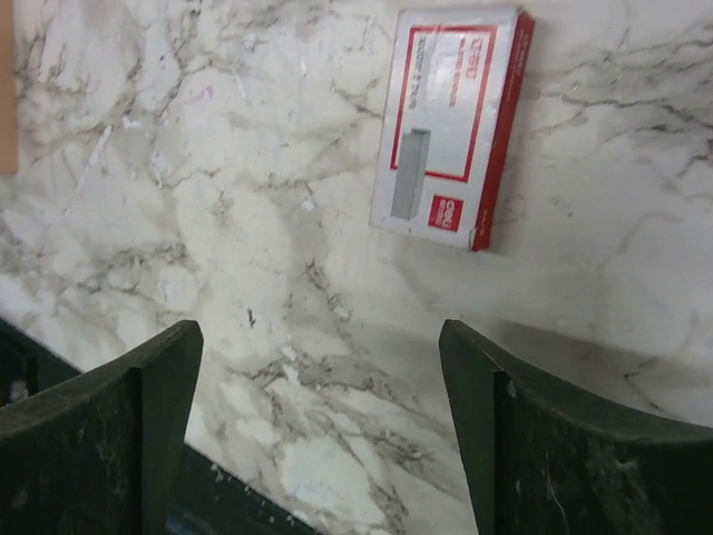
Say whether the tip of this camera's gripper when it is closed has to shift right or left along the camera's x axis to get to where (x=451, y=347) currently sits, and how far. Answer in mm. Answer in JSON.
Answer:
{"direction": "right", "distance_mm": 37}

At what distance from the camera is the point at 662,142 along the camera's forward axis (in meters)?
0.129

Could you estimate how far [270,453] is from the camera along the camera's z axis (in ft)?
0.777

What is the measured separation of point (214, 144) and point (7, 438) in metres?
0.181

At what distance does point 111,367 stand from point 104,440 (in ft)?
0.071

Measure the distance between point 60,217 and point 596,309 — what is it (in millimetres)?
327

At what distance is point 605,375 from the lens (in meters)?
0.146

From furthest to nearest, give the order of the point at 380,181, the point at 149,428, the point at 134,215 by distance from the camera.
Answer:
the point at 134,215 → the point at 380,181 → the point at 149,428

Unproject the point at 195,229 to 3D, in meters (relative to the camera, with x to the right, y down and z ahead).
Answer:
(-0.081, -0.019, 0.241)

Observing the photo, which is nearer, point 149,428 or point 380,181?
point 149,428

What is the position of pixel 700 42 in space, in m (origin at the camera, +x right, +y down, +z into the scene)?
(0.085, -0.055, 0.122)

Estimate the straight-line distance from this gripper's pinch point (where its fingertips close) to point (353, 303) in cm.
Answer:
4.6

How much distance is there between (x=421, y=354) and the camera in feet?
0.591

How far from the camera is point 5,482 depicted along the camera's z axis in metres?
0.060

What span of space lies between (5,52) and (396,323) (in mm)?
329

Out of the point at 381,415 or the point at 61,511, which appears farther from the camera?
the point at 381,415

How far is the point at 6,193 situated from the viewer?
1.189ft

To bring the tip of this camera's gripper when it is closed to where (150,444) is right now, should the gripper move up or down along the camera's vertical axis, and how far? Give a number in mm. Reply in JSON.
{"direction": "down", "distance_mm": 20}

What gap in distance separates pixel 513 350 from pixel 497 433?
0.218 feet

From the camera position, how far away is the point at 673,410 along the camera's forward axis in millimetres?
137

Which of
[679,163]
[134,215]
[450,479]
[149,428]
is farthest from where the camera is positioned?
[134,215]

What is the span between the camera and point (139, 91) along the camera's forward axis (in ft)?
0.816

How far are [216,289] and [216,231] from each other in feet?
0.096

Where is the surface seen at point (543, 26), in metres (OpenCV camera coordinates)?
(0.053, -0.069, 0.140)

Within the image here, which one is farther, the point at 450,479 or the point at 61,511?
the point at 450,479

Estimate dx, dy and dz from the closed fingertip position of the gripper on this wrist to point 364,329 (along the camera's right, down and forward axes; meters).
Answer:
(0.014, 0.005, 0.044)

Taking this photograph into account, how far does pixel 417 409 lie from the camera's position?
18.5cm
